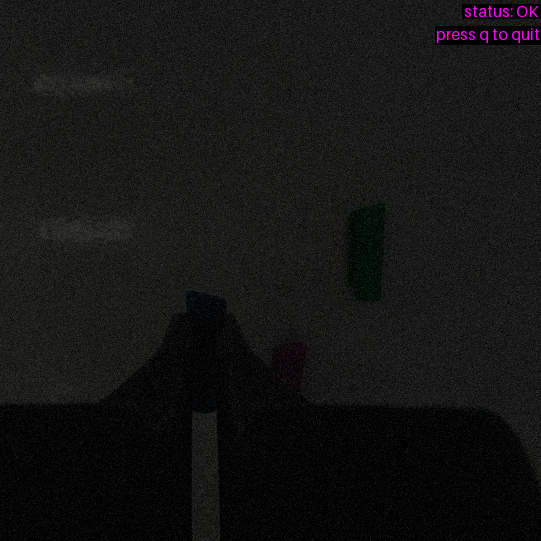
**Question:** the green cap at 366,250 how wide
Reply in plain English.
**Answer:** For the green cap at 366,250, the width is 1.4 centimetres.

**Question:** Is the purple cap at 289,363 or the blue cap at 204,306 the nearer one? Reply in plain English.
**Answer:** Between the purple cap at 289,363 and the blue cap at 204,306, the lens is nearest to the blue cap.

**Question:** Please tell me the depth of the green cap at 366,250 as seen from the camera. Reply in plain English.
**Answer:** The picture puts the green cap at 366,250 at a depth of 18.3 centimetres.

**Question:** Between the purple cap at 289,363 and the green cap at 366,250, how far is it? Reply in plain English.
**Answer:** A string stretched from the green cap at 366,250 to the purple cap at 289,363 would measure 5.8 centimetres.

